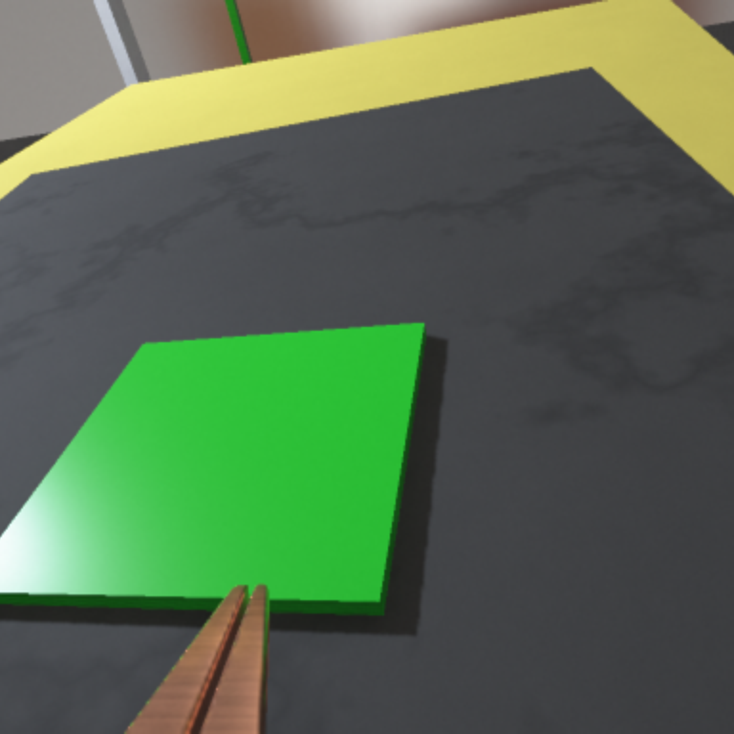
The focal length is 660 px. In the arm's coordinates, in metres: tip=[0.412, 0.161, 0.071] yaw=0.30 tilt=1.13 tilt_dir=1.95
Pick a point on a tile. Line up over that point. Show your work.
Tile: at (226, 480)
Going straight down, the gripper lands at: (300, 691)
Error right in the image: about -0.023 m
Error up in the image: about 0.052 m
Image right, in the arm's axes = (cos(yaw), sin(yaw)) = (cos(0.30), sin(0.30)) = (0.955, 0.296)
Image up, in the arm's axes = (-sin(yaw), cos(yaw)) = (-0.296, 0.955)
Move = error right * image right + error up * image up = -0.023 * (0.955, 0.296) + 0.052 * (-0.296, 0.955) = (-0.037, 0.043) m
Target = tip + move = (0.412, 0.161) + (-0.037, 0.043) = (0.375, 0.204) m
Length of the move = sqrt((-0.037)^2 + 0.043^2) = 0.057 m
Lined up already (within 0.02 m)? 0.057 >= 0.02, so no
